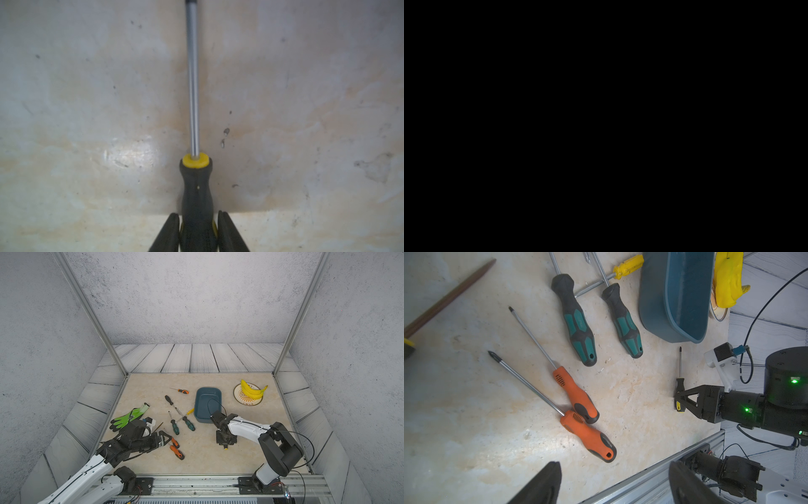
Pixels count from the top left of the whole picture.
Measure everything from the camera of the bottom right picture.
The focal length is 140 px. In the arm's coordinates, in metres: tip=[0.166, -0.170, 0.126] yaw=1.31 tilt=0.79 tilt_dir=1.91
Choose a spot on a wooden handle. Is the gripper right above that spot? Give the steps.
Wooden handle: at (447, 297)
Where the gripper would land: (553, 422)
Gap right in the picture ≈ -0.085 m
Gap up in the picture ≈ 0.118 m
Picture right, in the arm's axes = (cos(yaw), sin(yaw)) = (cos(1.31), sin(1.31)) = (0.258, 0.966)
Picture up, in the arm's axes = (-sin(yaw), cos(yaw)) = (-0.966, 0.258)
Move = gap right * picture right + gap up * picture up = -0.085 * (0.258, 0.966) + 0.118 * (-0.966, 0.258) = (-0.136, -0.052) m
New position = tip + move = (0.166, -0.170) + (-0.136, -0.052) = (0.030, -0.222) m
Length of the move = sqrt((-0.136)^2 + (-0.052)^2) = 0.146 m
Lined up (within 0.02 m)? 0.146 >= 0.02, so no
